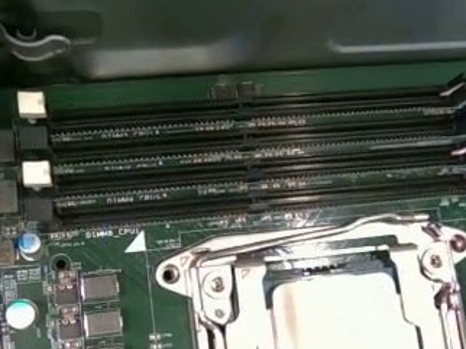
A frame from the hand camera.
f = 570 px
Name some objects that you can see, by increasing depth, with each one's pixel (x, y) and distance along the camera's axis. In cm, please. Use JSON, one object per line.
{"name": "silver cylindrical capacitor", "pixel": [22, 313], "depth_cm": 16.0}
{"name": "silver cylindrical capacitor", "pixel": [29, 244], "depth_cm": 16.3}
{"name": "black RAM slot", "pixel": [190, 133], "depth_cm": 17.9}
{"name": "black RAM slot", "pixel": [400, 99], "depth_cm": 18.8}

